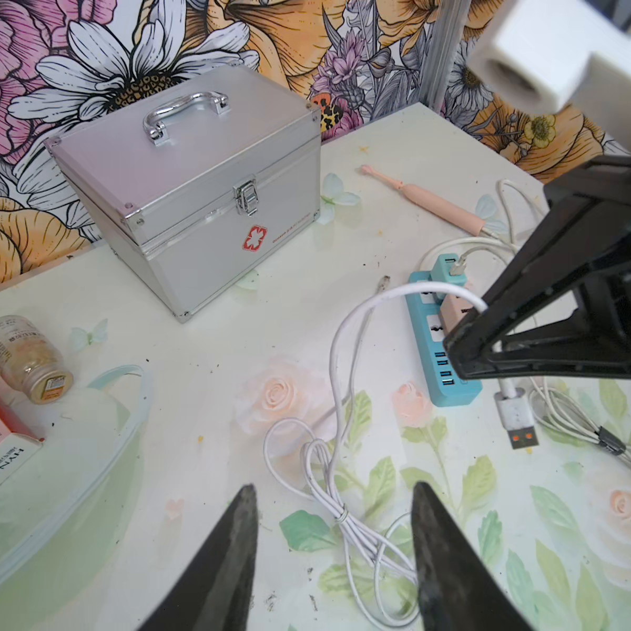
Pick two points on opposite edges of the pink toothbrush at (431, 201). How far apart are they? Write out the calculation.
Real size: about 22.3 cm
Edges: (363, 165), (482, 229)
Size in the image = sqrt((482 - 363)^2 + (229 - 165)^2) = 135 px
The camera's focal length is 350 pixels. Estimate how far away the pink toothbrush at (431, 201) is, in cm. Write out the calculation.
Distance = focal length * real size / size in the image = 350 * 22.3 / 135 = 57.8 cm
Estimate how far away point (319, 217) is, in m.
0.555
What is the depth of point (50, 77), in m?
0.379
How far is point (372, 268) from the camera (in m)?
0.507
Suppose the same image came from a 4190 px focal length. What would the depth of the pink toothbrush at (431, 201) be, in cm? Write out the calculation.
Distance = focal length * real size / size in the image = 4190 * 22.3 / 135 = 692.1 cm
